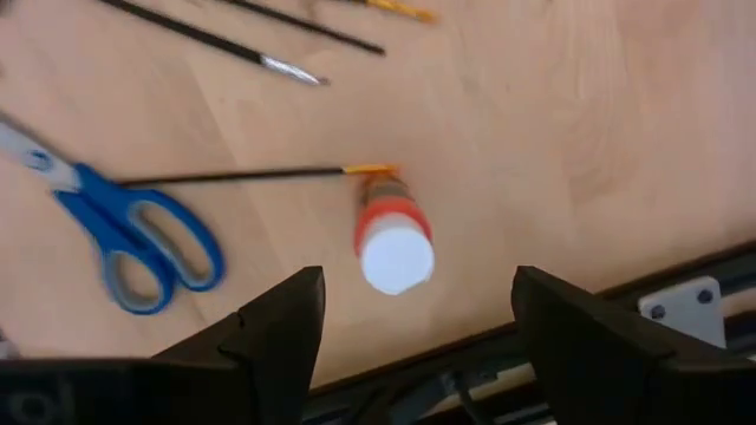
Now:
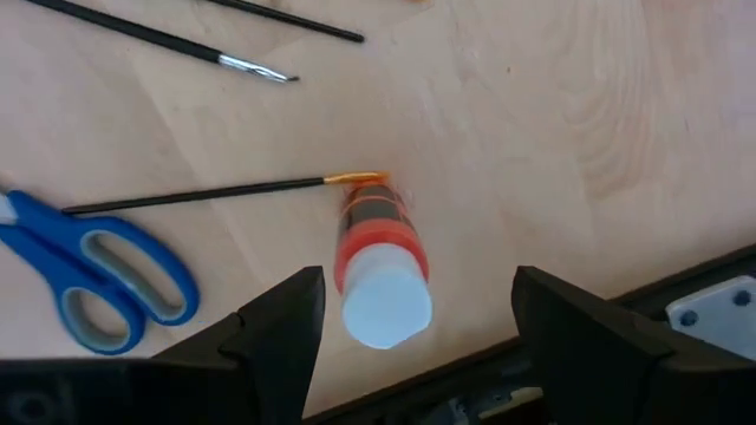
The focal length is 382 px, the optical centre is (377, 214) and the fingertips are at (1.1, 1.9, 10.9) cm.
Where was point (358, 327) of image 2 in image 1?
[376, 273]
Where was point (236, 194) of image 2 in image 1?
[265, 177]
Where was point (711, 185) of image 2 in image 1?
[680, 196]
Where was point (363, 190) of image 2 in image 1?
[377, 180]
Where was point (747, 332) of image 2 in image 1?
[710, 326]
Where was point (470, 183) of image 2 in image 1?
[471, 182]
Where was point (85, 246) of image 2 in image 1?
[131, 214]
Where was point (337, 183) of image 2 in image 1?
[354, 174]
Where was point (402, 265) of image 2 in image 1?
[410, 228]
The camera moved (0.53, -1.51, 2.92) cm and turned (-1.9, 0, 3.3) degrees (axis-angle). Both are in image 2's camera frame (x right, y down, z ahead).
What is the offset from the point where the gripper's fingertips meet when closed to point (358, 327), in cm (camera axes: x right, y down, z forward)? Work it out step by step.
Same point in image 1: (376, 273)
Lens distortion: small
With the camera's turn undone = (376, 273) rotated by (1.9, 0, -3.3) degrees = (379, 260)
Disparity in y = 260 - 327 = -67 px
Pixels from centre = 260 - 214 = 46 px
Depth = (focal length * move down - pixels from centre * move ahead) / disparity = (382 * (-1.51) - 46 * 2.92) / (-67) = (-576.82 - 134.32) / (-67) = -711.14 / (-67) = 10.6 cm
Right of the camera = (x - centre x) * depth / focal length = (358 - 377) * 10.6 / 382 = -0.5 cm
Down from the camera = (y - centre y) * depth / focal length = (327 - 214) * 10.6 / 382 = 3.1 cm
Offset = (right, down, depth) - fingertips = (-0.5, 3.1, 10.6) - (1.1, 1.9, 10.9) = (-1.6, 1.2, -0.3) cm
Would the fingertips close on that exact spot? maybe
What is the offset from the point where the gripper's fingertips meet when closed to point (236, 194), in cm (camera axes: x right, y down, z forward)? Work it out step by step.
Same point in image 1: (265, 177)
Lens distortion: small
With the camera's turn undone = (265, 177) rotated by (1.9, 0, -3.3) degrees = (262, 171)
Disparity in x = 262 - 236 = 26 px
Pixels from centre = 262 - 377 = -115 px
Depth = (focal length * move right - pixels from centre * move ahead) / disparity = (382 * 0.53 - (-115) * 2.92) / 26 = (202.46 - (-335.8)) / 26 = 538.26 / 26 = 20.7 cm
Right of the camera = (x - centre x) * depth / focal length = (236 - 377) * 20.7 / 382 = -7.6 cm
Down from the camera = (y - centre y) * depth / focal length = (194 - 214) * 20.7 / 382 = -1.1 cm
Offset = (right, down, depth) - fingertips = (-7.6, -1.1, 20.7) - (1.1, 1.9, 10.9) = (-8.7, -3.0, 9.8) cm
Would the fingertips close on that exact spot? no
